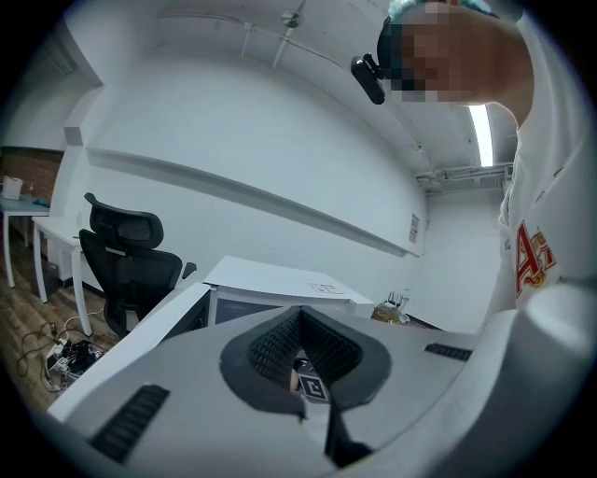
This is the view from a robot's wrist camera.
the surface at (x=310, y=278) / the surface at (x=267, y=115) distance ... 1.5 metres
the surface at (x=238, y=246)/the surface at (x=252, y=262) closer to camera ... the surface at (x=252, y=262)
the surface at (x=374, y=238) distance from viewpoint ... 2.0 metres
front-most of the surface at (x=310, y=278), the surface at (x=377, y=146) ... the surface at (x=310, y=278)
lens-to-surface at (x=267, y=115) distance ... 1.1 metres
